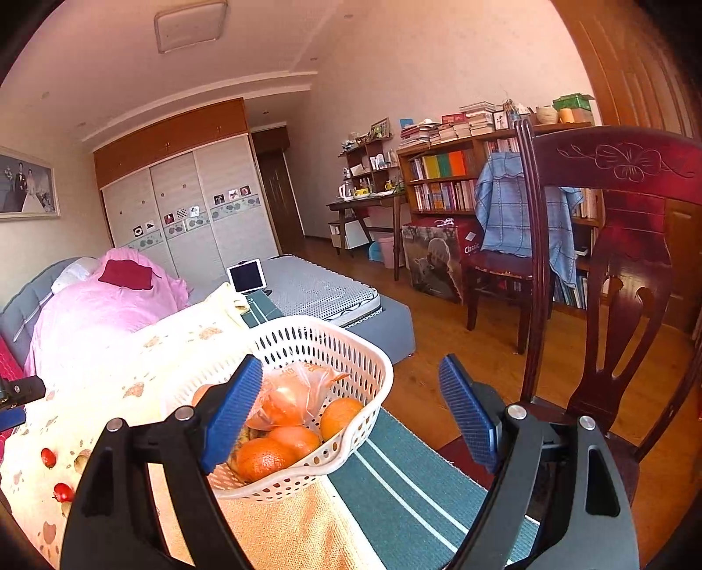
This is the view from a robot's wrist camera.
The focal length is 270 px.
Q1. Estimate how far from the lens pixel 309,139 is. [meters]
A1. 4.00 m

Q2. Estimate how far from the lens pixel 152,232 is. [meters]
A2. 2.97 m

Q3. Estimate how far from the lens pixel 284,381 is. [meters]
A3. 0.19 m

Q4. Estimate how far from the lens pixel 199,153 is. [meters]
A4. 3.02 m

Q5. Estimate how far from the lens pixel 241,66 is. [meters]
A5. 2.39 m

